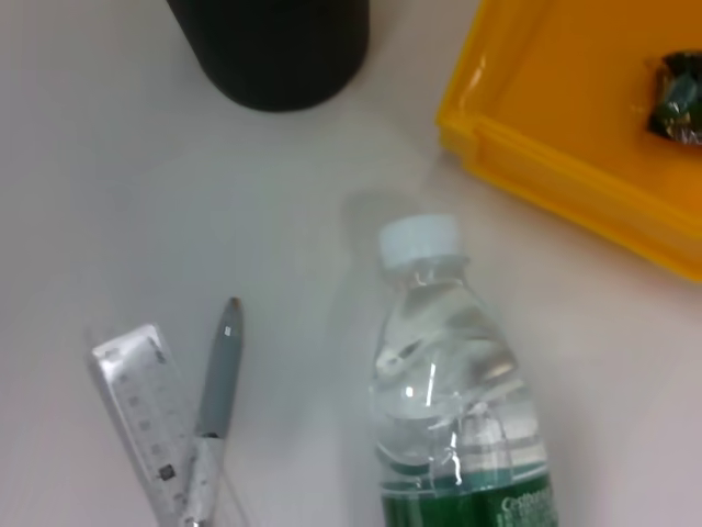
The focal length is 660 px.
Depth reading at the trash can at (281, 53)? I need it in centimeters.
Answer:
24.4 cm
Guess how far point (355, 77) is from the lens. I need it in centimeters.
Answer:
29.5 cm
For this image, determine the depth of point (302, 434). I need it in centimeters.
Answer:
26.5 cm
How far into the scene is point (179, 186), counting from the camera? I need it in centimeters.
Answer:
28.8 cm
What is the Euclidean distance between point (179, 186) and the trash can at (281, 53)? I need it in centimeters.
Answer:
7.9 cm
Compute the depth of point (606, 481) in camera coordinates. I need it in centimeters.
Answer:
25.8 cm
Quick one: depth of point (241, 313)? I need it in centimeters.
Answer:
27.5 cm
